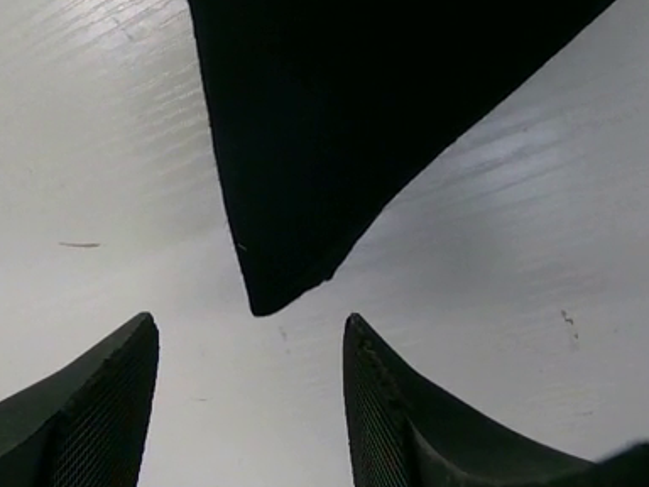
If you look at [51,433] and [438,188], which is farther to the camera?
[438,188]

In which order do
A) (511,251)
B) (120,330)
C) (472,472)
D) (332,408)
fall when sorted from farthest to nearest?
(332,408), (511,251), (120,330), (472,472)

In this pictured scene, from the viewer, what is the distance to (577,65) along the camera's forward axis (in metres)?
0.161

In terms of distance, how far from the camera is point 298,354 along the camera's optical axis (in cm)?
21.3

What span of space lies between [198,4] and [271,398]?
5.07 inches

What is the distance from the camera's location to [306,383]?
8.63 inches

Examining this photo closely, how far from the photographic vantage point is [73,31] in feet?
0.540

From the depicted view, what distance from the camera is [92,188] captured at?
188 mm

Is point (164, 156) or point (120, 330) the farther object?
point (164, 156)

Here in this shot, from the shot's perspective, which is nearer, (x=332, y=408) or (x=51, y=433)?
(x=51, y=433)

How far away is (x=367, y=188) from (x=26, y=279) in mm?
114

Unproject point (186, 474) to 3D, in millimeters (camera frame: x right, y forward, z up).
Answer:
(-53, 249, -88)

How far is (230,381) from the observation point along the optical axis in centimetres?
22.2

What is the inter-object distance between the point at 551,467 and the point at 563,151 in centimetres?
12.0

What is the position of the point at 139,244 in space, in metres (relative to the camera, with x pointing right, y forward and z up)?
(-0.056, 0.197, 0.000)

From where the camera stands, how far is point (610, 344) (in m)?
0.202

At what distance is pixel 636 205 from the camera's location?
0.178 metres

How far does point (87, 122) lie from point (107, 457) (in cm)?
10.6

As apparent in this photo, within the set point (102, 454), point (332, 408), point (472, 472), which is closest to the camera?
point (472, 472)

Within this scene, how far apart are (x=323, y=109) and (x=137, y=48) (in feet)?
0.163

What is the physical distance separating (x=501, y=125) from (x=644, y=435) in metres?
0.119

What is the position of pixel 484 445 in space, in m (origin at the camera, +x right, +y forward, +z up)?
(0.018, 0.078, -0.023)

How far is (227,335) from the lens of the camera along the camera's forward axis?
21.2 cm
